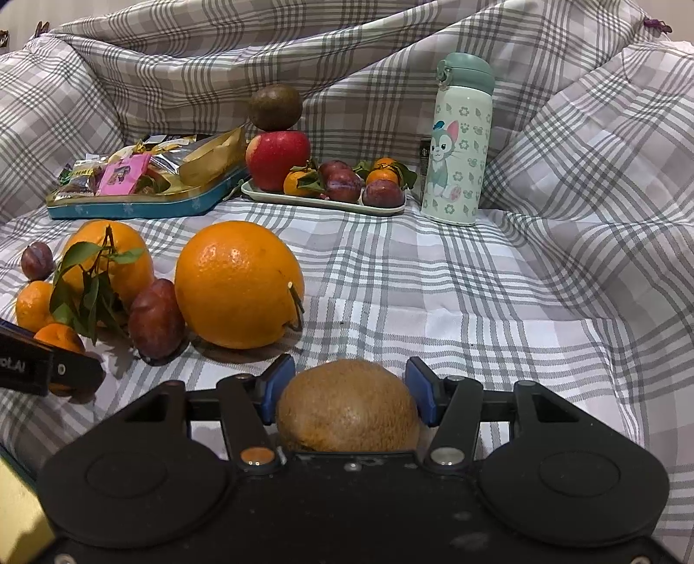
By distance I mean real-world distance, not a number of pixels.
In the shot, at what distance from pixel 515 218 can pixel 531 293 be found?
0.341 feet

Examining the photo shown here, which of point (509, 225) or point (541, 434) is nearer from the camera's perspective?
point (541, 434)

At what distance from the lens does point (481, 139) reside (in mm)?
297

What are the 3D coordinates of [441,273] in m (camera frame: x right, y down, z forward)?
(0.069, -0.009, 0.253)

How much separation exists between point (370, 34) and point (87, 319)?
0.405 metres

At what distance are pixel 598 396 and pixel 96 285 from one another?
0.910 feet

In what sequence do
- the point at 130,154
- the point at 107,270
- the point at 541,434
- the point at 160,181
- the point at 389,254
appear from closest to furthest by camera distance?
the point at 541,434 → the point at 107,270 → the point at 389,254 → the point at 160,181 → the point at 130,154

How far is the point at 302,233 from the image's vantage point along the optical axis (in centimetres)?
28.8

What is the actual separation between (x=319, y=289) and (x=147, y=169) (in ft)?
0.915

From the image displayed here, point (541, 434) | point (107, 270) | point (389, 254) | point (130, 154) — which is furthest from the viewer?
point (130, 154)

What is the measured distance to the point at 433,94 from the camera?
1.143ft

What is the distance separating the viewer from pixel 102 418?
0.121m

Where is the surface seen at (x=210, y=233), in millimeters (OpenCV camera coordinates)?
(-76, -27, 156)

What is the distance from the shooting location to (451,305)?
0.218 meters

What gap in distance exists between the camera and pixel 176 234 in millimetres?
270

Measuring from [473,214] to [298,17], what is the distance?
362 millimetres

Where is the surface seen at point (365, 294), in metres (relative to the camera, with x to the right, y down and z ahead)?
(0.007, 0.007, 0.222)

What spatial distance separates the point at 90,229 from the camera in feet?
0.484

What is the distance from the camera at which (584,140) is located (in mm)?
230

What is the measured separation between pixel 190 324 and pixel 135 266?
0.053 meters

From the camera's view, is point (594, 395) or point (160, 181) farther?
point (160, 181)

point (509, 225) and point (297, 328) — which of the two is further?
point (509, 225)

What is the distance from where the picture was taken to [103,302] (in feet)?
0.417
